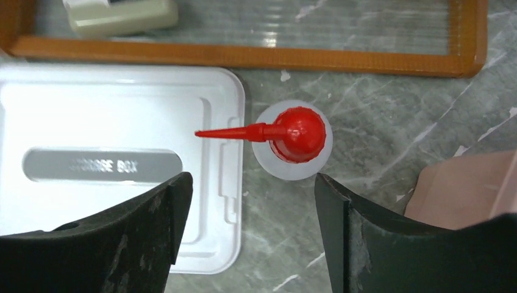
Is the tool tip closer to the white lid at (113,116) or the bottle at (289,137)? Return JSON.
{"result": "bottle"}
